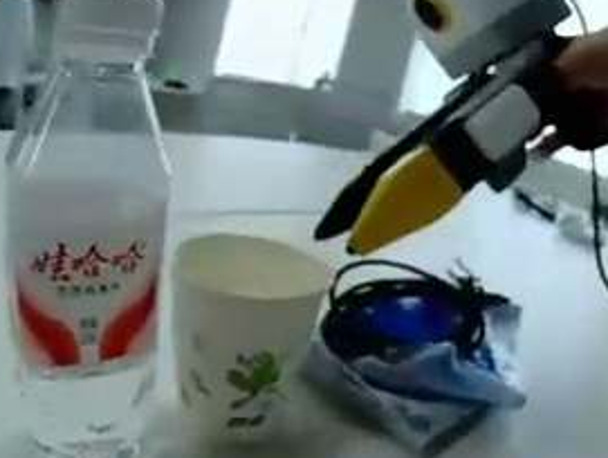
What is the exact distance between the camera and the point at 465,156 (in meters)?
0.192

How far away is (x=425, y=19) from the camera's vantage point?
237 mm

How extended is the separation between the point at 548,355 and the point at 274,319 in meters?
0.294

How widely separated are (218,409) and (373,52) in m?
3.296

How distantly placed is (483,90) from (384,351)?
0.487ft

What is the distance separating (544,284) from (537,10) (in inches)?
17.07

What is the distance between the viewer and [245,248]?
0.715ft

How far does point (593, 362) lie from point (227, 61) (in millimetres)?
4461

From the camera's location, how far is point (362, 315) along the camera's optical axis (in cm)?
29.7

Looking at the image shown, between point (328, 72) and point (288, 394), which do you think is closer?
point (288, 394)

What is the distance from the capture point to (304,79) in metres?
3.649

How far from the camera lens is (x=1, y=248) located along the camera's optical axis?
33.9cm

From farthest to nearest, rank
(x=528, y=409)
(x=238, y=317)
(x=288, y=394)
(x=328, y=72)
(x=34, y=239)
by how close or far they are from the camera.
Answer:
(x=328, y=72), (x=528, y=409), (x=288, y=394), (x=238, y=317), (x=34, y=239)

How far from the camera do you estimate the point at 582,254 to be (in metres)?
0.800

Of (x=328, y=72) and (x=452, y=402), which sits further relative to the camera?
(x=328, y=72)

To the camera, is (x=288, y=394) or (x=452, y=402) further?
(x=452, y=402)

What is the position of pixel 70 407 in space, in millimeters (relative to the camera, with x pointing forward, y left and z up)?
(137, 79, -57)

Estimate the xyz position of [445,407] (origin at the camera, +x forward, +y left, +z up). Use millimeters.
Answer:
(240, -78, -97)

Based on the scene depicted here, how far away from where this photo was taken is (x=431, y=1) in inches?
8.80

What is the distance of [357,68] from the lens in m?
3.262

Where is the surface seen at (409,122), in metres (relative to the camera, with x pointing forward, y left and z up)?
(2.950, -0.664, 0.692)

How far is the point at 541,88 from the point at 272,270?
0.503 ft

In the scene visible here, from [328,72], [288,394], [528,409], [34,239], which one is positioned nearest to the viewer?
[34,239]
